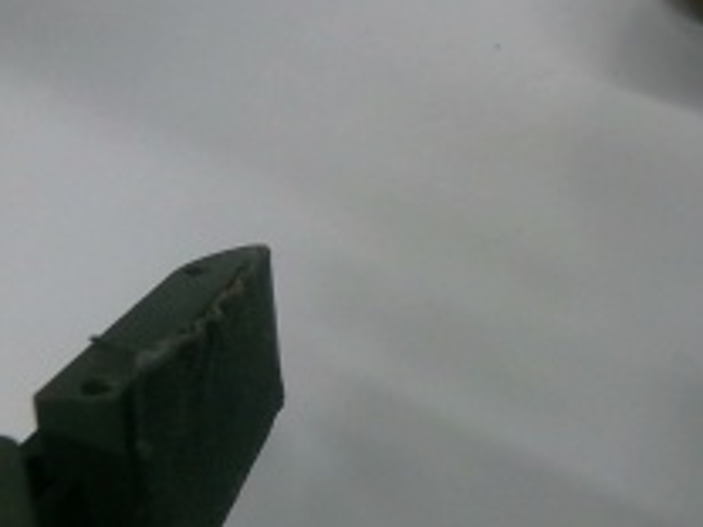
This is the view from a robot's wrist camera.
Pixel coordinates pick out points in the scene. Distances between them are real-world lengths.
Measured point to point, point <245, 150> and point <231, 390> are 7.0 centimetres apart.
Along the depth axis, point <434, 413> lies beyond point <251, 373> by 2.5 centimetres.
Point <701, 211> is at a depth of 12.4 centimetres.
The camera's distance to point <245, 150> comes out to 14.5 centimetres.
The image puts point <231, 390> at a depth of 8.5 centimetres.
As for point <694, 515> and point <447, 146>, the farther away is point <447, 146>.
